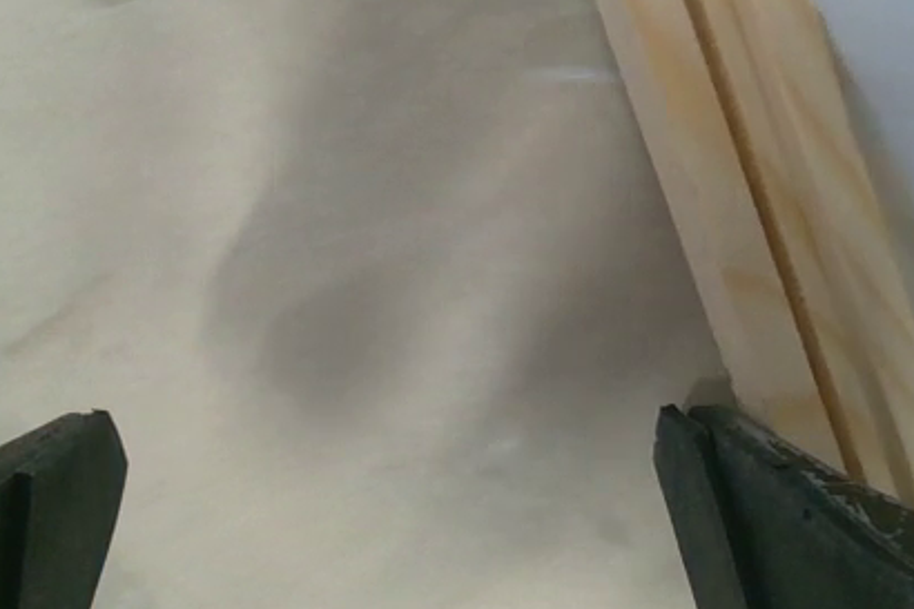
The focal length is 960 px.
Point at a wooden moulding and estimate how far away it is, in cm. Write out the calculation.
Location: (857, 366)
Endpoints: (669, 204), (851, 114)
Size in the image = sqrt((851 - 669)^2 + (204 - 114)^2) = 203 px
Real size ≈ 2.8 cm
Distance from the camera = focal length * real size / size in the image = 960 * 2.8 / 203 = 13.2 cm
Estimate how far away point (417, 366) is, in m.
0.16
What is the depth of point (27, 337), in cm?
18.2
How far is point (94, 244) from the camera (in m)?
0.17
